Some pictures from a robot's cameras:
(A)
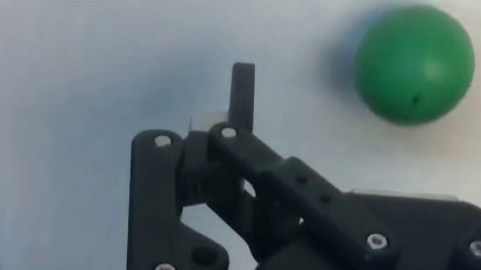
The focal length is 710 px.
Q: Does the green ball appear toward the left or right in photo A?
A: right
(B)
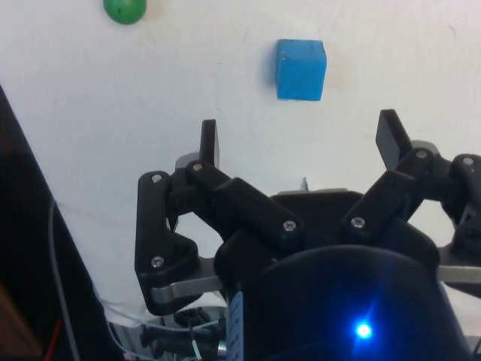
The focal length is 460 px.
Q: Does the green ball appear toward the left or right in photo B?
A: left
